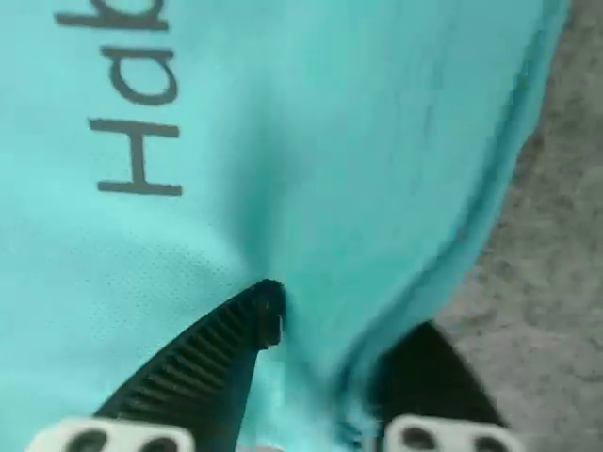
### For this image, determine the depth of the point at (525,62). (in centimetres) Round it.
9 cm

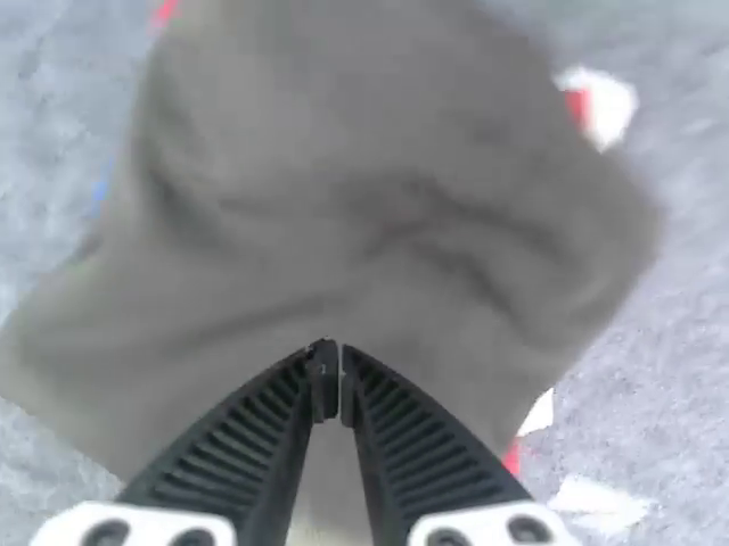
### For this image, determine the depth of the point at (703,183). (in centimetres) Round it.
23 cm

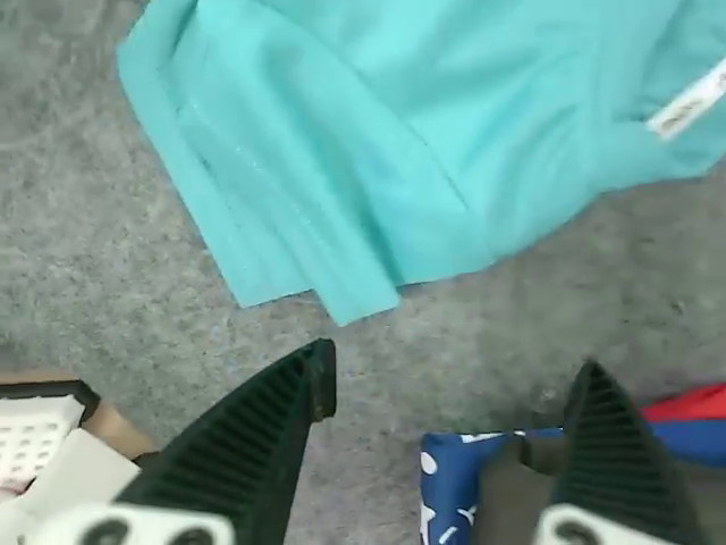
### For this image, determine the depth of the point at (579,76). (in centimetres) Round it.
19 cm

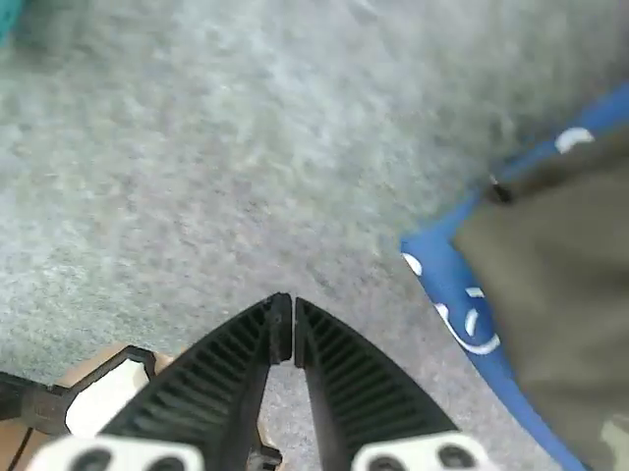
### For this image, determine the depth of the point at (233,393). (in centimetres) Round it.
9 cm

